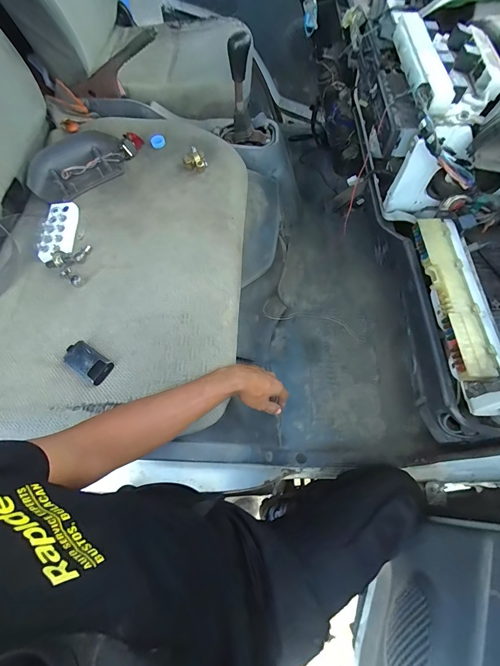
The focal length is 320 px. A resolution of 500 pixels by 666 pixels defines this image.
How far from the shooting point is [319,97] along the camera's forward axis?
1211 millimetres

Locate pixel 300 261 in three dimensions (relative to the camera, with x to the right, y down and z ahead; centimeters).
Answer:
(17.0, -24.0, 105.9)

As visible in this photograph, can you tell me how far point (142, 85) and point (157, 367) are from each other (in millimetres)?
907

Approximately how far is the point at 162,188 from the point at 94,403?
51.2cm

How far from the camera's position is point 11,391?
1.805 feet

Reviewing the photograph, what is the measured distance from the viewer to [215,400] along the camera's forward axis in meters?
0.515

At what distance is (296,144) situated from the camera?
4.627ft

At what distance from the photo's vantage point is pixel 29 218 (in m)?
0.720

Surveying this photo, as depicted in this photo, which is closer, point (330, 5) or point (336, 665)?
point (330, 5)

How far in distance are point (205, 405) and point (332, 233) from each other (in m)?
0.887

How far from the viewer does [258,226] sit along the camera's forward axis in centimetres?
82.8

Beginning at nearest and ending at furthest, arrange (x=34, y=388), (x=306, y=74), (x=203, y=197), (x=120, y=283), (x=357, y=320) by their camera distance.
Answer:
1. (x=34, y=388)
2. (x=120, y=283)
3. (x=203, y=197)
4. (x=357, y=320)
5. (x=306, y=74)

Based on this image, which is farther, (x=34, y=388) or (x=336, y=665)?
(x=336, y=665)

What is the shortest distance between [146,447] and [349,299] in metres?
0.796

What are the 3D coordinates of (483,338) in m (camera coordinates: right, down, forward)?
(0.351, 0.008, 0.474)

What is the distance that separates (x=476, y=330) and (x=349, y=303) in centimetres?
55.7

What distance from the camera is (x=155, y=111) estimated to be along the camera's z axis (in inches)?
36.23

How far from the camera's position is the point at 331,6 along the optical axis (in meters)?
1.007

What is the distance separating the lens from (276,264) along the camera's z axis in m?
0.902

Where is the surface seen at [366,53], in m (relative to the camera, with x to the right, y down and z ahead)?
(0.266, -0.639, 0.721)

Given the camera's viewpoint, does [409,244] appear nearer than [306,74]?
Yes

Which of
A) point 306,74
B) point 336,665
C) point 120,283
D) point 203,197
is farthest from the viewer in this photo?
point 306,74

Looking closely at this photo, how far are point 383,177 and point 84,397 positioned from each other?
2.546 ft
